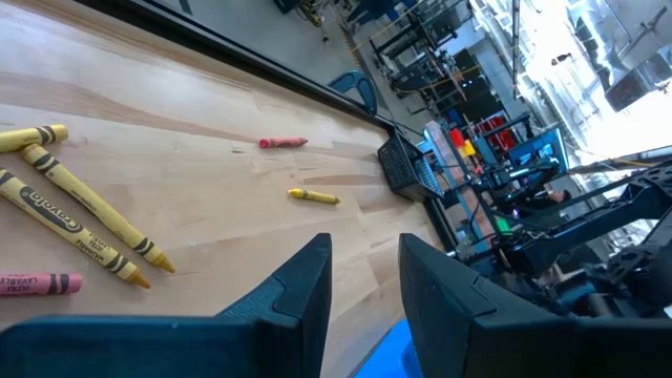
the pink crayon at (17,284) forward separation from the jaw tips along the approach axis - 1.8cm
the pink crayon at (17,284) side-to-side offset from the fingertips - Left 14.0cm
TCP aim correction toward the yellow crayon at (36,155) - Left 15.8cm; up 1.6cm
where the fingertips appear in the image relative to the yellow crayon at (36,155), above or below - Below
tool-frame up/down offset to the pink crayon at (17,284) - Down 2.6cm
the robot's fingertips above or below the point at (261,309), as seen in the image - Above
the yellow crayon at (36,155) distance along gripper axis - 6.3cm
